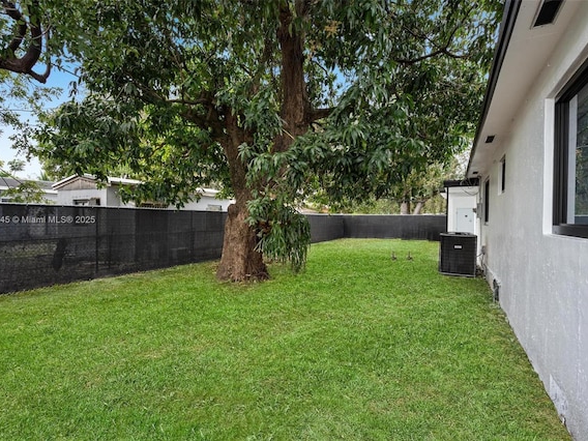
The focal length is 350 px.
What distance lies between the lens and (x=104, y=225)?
6589 millimetres

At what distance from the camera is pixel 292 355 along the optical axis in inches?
120

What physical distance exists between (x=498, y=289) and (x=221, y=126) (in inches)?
203

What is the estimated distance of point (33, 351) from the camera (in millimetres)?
3123

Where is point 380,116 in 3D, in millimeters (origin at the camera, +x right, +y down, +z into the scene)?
(1117, -1346, 4527)

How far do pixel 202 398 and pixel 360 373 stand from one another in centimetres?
118

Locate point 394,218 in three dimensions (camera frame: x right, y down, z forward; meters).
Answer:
(4.78, -0.07, 16.58)

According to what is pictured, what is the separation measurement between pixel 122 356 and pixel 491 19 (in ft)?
19.5

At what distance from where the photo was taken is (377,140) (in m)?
4.39

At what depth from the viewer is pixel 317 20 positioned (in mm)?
4586

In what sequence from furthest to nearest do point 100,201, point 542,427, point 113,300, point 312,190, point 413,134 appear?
point 100,201
point 312,190
point 413,134
point 113,300
point 542,427

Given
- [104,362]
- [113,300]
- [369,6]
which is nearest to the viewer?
[104,362]

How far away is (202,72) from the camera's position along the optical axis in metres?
5.84

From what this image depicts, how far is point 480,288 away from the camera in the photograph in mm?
5860

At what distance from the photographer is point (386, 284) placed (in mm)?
6078

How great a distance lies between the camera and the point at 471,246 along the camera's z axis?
22.7ft

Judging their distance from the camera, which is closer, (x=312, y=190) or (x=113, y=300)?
(x=113, y=300)

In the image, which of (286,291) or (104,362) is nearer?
(104,362)

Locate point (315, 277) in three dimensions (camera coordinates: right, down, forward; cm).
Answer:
(40, 109, 664)

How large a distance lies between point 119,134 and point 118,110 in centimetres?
34

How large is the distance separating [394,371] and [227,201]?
12.4m

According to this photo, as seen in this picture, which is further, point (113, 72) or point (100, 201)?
point (100, 201)

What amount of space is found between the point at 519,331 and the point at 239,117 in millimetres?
4949
